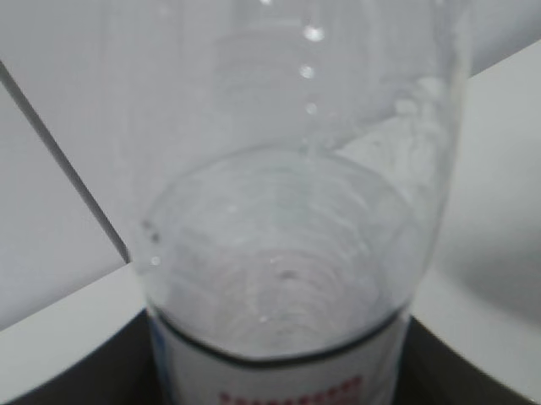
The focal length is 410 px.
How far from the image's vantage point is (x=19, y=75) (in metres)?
0.310

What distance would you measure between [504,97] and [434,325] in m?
0.282

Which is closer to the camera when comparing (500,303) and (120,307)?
(500,303)

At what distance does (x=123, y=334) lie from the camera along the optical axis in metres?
0.086

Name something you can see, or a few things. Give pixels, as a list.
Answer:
- clear bottle (279, 212)

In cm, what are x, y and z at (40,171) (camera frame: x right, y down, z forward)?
(-18.8, -1.4, 34.3)

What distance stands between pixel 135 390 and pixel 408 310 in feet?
0.687

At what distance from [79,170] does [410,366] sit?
33.5 centimetres

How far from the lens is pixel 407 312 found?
0.810 feet

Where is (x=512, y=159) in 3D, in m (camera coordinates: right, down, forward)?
(0.191, -0.024, 0.331)

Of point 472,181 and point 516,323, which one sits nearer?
point 516,323

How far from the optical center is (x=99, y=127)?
342 millimetres

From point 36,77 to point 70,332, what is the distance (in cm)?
19.8

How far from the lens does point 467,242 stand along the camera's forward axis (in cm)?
27.5

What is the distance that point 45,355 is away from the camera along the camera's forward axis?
0.314 m

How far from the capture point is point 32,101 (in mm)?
319

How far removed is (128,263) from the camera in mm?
406

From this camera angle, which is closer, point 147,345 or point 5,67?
point 147,345
